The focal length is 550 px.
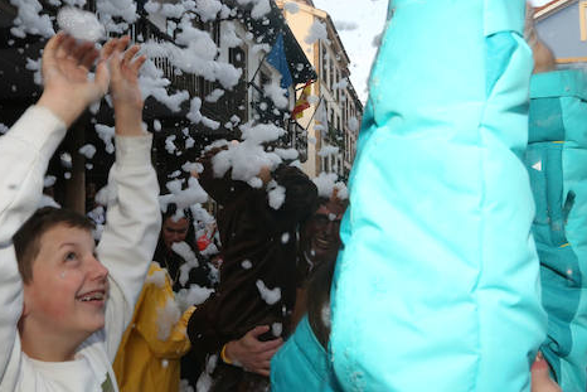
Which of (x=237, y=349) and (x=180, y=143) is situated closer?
(x=237, y=349)

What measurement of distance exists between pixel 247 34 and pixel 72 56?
16584 millimetres

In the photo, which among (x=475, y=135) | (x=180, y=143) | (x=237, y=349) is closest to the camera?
(x=475, y=135)

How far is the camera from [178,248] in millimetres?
4173

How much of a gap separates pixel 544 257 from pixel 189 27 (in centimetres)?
1191

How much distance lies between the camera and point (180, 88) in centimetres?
1153

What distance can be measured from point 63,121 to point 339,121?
30.9 meters

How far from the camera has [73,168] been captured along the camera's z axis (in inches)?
359

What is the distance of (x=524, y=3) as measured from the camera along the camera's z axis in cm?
63

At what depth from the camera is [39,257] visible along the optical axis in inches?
65.5

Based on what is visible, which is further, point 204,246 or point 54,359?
point 204,246

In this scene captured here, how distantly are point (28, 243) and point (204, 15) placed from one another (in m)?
8.97

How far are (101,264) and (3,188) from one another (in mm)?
645

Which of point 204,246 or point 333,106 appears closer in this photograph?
point 204,246

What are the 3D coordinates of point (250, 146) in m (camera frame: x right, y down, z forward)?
(-0.21, -0.24, 2.70)

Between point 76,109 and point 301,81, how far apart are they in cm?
1474

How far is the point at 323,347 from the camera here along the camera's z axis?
3.57 feet

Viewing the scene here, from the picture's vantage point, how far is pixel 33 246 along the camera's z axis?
169 centimetres

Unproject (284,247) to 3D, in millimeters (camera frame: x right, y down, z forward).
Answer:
(-42, 224, 2411)

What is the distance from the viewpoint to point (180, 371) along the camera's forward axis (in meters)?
2.89

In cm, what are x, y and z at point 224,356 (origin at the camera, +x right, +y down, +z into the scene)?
(-30, 69, 238)

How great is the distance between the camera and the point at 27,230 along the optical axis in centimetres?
174

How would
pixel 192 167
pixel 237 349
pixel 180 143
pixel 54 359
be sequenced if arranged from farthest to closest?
pixel 180 143 > pixel 192 167 > pixel 237 349 > pixel 54 359
